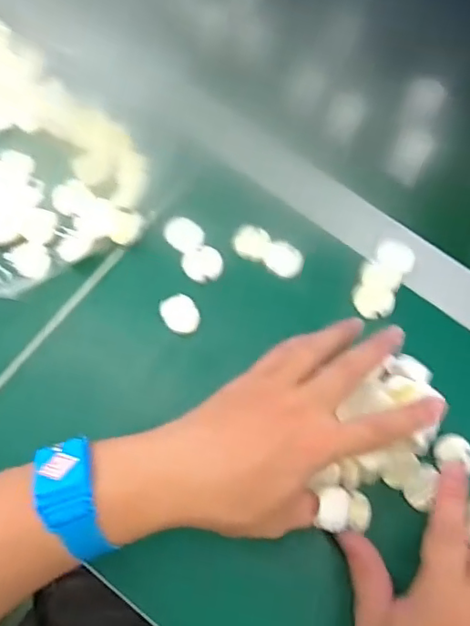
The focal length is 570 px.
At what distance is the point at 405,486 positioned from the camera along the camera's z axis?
37.0 cm

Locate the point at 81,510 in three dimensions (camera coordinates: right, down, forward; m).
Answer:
(-0.075, 0.097, 0.275)

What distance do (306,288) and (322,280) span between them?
0.045 ft

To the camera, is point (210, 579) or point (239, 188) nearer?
point (210, 579)

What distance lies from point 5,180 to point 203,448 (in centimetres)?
29.1

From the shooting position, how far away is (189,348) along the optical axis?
418 mm

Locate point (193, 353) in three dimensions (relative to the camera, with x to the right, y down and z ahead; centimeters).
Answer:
(-3.1, 3.0, 41.9)

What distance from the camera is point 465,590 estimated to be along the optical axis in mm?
295

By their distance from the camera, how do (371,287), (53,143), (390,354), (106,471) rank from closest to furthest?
(106,471) → (390,354) → (371,287) → (53,143)

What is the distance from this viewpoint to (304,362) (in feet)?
1.08

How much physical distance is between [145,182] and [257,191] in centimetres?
8.7

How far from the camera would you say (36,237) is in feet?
1.45

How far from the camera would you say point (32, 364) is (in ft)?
1.36

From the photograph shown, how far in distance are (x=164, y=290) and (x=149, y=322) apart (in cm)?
2.6

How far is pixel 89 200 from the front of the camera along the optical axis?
43.6 centimetres

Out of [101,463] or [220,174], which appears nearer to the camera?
[101,463]

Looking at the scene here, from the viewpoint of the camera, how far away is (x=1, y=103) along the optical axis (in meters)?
0.48

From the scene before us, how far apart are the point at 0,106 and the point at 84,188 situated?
118 mm

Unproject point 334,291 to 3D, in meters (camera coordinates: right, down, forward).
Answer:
(0.074, -0.016, 0.419)

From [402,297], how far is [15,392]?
297 mm

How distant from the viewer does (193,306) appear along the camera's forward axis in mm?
421

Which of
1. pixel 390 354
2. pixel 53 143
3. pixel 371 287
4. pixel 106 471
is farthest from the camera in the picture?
pixel 53 143

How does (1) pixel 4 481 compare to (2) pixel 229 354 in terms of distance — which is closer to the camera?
(1) pixel 4 481
